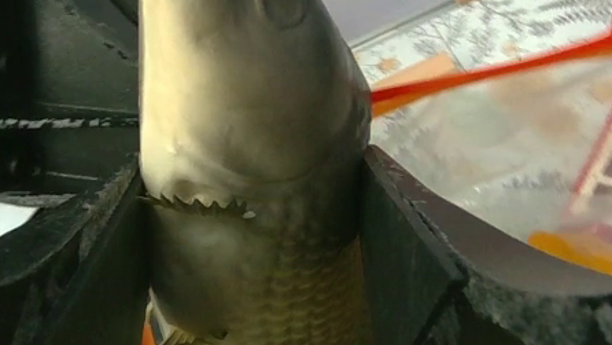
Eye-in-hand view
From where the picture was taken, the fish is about 0.11 m away.
